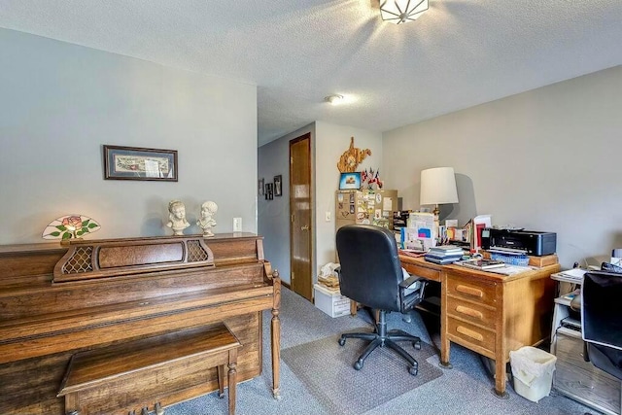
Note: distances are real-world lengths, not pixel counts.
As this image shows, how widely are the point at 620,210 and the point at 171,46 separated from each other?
318 centimetres

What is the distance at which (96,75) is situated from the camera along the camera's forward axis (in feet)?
5.98

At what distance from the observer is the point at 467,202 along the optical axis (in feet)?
9.66

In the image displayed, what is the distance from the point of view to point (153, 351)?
1.53 meters

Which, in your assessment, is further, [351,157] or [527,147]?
[351,157]

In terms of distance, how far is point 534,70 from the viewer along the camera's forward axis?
207 cm

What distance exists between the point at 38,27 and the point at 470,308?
10.4 ft

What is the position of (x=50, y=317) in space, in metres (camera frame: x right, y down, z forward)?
(-1.20, 0.51, 1.33)

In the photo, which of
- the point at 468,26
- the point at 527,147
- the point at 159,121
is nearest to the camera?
the point at 468,26

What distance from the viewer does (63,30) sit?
1616mm

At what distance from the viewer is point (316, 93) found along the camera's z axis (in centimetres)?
256

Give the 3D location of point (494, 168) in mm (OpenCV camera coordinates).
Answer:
(1722, -365, 2709)

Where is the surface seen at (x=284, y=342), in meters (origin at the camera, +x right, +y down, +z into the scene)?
(-0.24, 1.20, 2.56)

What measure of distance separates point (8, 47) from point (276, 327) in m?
2.24

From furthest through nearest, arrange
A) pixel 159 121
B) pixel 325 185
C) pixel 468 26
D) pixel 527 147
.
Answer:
pixel 325 185 > pixel 527 147 > pixel 159 121 > pixel 468 26

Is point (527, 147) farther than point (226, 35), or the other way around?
point (527, 147)

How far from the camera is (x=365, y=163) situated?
3791 millimetres

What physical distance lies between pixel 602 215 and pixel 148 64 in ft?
11.1

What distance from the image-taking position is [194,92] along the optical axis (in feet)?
6.96

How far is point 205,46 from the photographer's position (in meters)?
1.76

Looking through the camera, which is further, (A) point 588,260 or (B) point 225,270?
(A) point 588,260

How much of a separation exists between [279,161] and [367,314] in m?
2.47

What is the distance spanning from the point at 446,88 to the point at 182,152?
7.16 ft
